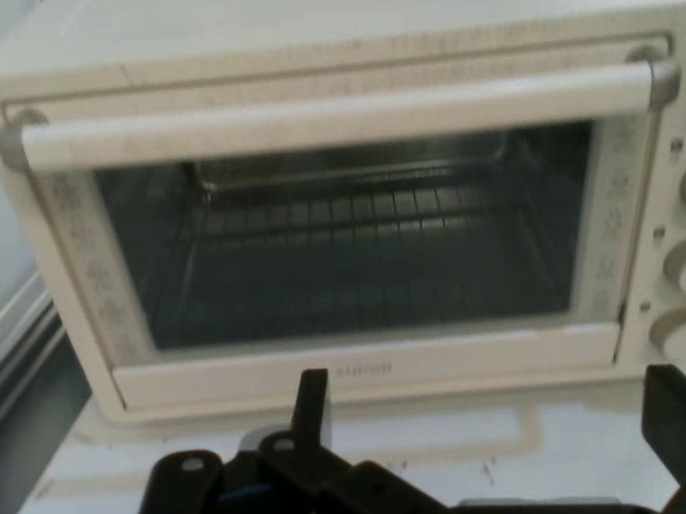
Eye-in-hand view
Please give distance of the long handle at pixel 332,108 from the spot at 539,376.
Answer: 10.3 in
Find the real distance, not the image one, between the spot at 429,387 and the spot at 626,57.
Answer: 10.4 in
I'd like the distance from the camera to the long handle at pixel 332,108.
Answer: 15.5 in
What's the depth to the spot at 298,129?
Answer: 15.6 in
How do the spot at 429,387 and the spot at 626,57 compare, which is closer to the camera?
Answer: the spot at 626,57
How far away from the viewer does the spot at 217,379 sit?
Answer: 20.3 in
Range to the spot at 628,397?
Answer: 21.0 in
